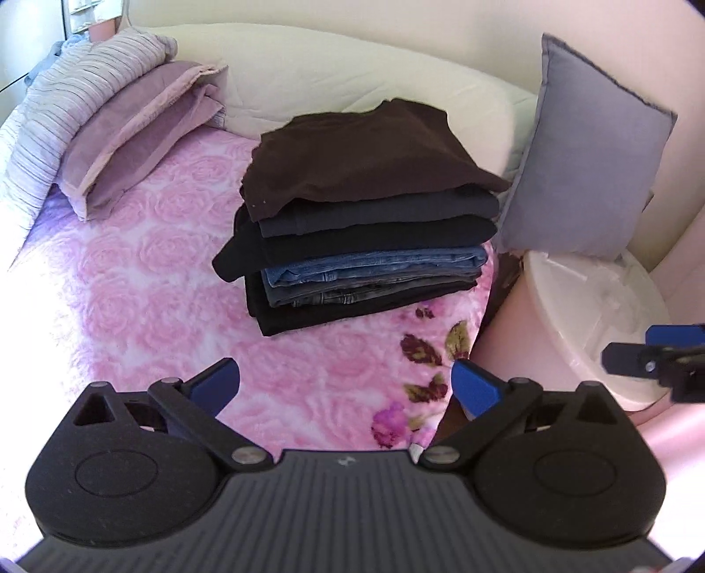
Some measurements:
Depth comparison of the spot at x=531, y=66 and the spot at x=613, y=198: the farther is the spot at x=531, y=66.
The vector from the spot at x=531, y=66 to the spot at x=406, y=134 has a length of 483mm.
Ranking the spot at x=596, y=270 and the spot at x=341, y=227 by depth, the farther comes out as the spot at x=596, y=270.
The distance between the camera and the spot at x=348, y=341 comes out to 463mm.
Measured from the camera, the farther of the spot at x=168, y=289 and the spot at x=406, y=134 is the spot at x=168, y=289.
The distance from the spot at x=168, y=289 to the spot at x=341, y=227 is 324mm.
